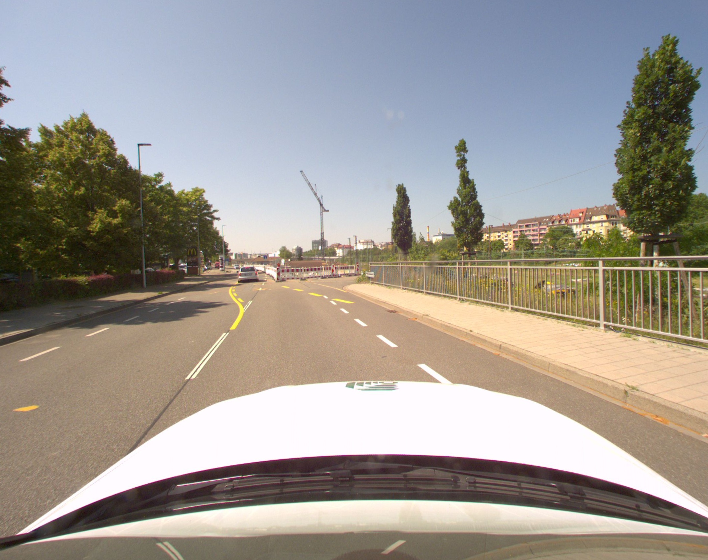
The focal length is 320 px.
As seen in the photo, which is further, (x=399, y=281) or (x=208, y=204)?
(x=208, y=204)

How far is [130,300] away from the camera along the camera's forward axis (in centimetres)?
1560

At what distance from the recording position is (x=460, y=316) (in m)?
7.71

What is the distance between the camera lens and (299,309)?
35.6ft

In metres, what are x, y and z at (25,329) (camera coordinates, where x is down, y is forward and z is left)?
(1.22, 8.61, 8.29)

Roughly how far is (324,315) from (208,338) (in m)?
3.25

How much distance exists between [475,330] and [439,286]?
571cm

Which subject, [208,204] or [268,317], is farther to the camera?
[208,204]

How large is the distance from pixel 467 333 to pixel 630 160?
4890 millimetres

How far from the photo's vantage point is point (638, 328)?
5.13m

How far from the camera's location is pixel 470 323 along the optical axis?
6.89 m

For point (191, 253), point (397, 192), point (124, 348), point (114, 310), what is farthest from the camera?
point (191, 253)

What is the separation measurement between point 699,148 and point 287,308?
10.8 metres

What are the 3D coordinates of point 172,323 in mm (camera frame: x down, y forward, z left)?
(1161, 9195, 4990)

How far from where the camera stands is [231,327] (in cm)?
813

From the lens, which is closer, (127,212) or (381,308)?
(381,308)

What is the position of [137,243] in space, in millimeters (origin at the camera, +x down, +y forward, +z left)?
(-2439, 21950, 14403)

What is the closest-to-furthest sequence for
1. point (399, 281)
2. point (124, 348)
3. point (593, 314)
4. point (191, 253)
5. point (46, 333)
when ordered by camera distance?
point (593, 314), point (124, 348), point (46, 333), point (399, 281), point (191, 253)

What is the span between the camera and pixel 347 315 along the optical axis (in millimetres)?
9236

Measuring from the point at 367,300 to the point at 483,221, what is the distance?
19.1 feet

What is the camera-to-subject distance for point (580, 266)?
6.07 m

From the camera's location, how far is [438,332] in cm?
679

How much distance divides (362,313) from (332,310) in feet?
3.97
